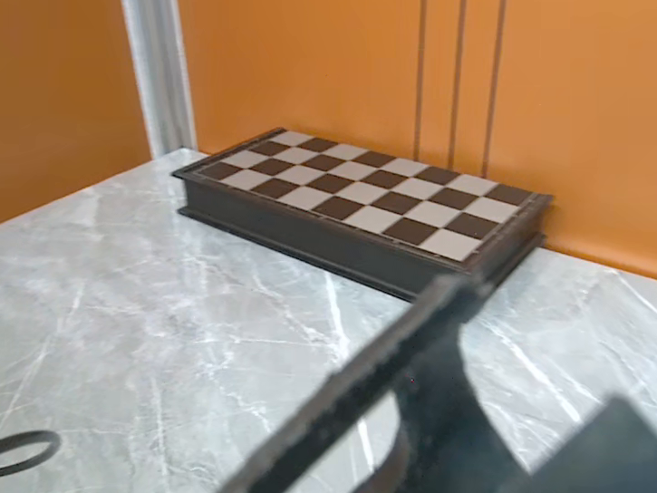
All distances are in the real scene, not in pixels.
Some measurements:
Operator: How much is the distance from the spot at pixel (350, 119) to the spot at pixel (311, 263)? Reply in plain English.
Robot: Somewhere around 0.193 m.
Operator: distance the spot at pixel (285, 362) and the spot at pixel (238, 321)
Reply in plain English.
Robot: Around 0.061 m, point to point.
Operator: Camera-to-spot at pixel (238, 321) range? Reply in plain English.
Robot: Maybe 0.449 m.
